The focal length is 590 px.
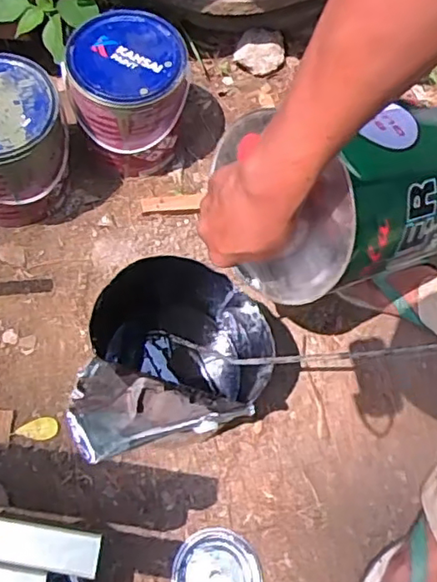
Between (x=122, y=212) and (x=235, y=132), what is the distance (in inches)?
13.91

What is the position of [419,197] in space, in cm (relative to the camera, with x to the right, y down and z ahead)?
(18.5, -9.0, 55.9)

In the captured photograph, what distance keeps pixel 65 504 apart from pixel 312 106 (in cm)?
60.5

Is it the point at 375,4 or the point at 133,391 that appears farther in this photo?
the point at 133,391

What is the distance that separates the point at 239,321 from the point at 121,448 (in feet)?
0.761

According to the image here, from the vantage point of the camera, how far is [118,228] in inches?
34.76

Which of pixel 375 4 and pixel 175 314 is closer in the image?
pixel 375 4

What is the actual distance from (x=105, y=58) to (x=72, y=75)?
2.02 inches

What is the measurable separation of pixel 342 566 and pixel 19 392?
458 mm

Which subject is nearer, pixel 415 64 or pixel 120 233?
pixel 415 64

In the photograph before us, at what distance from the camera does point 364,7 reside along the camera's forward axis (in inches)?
12.75

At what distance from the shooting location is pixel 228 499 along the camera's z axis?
2.599 feet

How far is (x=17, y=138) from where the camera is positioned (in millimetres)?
693

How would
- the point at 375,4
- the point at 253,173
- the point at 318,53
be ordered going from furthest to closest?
the point at 253,173
the point at 318,53
the point at 375,4

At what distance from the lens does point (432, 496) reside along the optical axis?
2.556 ft

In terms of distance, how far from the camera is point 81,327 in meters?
0.837

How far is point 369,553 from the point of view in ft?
2.605

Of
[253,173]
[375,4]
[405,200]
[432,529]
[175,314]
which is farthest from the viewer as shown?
[175,314]

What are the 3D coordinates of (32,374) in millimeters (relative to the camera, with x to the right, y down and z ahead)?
(-256, 111, 813)

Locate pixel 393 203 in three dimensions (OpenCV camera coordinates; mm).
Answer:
(159, -83, 549)

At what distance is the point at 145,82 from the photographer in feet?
2.430

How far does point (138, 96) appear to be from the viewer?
28.88 inches

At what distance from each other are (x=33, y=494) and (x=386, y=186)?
1.851ft
